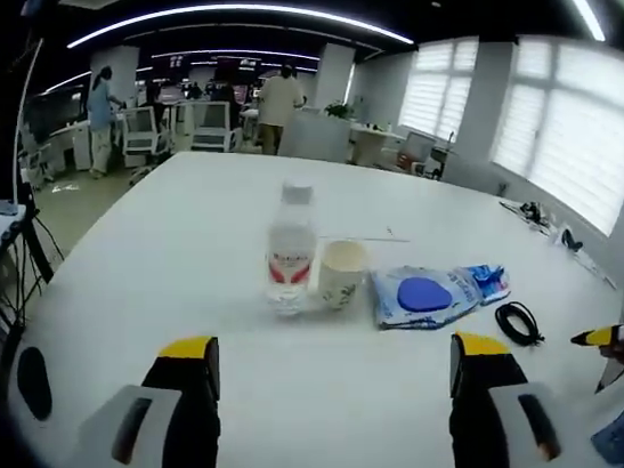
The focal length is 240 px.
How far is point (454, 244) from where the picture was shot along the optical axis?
553 mm

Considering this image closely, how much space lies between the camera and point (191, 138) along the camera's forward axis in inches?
88.07

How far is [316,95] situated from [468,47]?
3654mm

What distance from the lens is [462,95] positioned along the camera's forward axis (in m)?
2.425

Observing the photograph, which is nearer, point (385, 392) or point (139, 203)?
point (385, 392)

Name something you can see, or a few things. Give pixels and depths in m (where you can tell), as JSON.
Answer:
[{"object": "coiled black cable", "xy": [518, 322]}, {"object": "blue packet", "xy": [485, 280], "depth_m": 0.388}, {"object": "blue disc", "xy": [422, 296], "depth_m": 0.353}, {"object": "paper cup", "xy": [341, 273], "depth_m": 0.280}, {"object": "white desk", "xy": [191, 258], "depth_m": 0.369}, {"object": "clear water bottle", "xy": [291, 249]}]

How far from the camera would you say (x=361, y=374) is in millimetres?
241

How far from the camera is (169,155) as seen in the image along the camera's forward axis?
8.628 ft

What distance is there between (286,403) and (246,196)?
0.499 m

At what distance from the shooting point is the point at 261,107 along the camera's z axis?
234.9cm

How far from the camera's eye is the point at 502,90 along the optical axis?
174.7cm

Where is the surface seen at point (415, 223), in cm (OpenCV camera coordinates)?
(28.6, -3.0, 62.0)

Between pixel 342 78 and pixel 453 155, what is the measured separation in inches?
187.68

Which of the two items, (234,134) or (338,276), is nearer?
(338,276)

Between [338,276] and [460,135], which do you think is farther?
[460,135]

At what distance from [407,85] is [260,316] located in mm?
4853

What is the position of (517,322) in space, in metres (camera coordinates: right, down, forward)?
(0.397, 0.178, 0.318)

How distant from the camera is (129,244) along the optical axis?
0.359 metres
